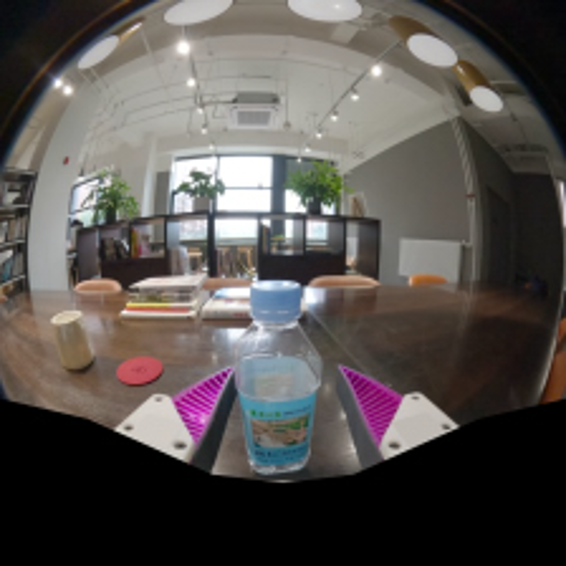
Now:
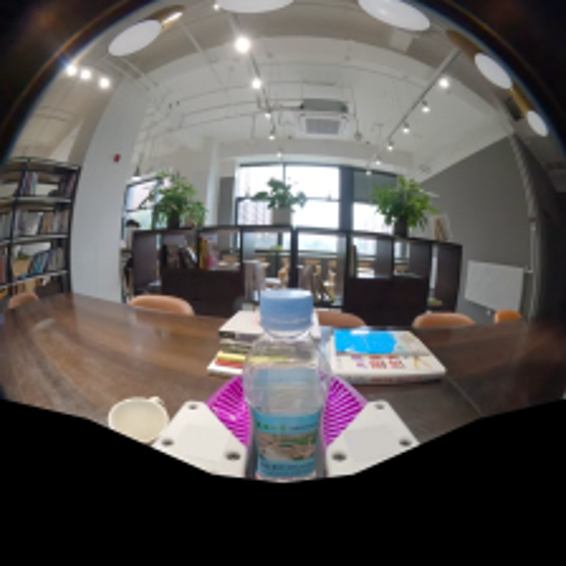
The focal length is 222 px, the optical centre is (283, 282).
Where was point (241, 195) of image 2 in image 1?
[176, 188]
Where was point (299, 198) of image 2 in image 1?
[217, 186]
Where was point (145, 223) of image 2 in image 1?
[87, 221]
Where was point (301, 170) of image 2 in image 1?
[235, 161]
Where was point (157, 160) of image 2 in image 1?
[100, 159]
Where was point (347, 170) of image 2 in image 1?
[279, 158]
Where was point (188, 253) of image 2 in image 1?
[122, 245]
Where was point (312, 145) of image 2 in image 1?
[245, 136]
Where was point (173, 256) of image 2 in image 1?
[109, 249]
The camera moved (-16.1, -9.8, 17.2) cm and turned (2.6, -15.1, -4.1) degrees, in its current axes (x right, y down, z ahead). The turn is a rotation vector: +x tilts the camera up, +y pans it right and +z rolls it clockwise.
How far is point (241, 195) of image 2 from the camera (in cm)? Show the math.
In image 1: (176, 188)
Lens distortion: too large to triangulate
Depth ≈ 607.6 cm
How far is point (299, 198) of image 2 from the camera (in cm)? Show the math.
In image 1: (217, 186)
Lens distortion: too large to triangulate
Depth ≈ 170.4 cm
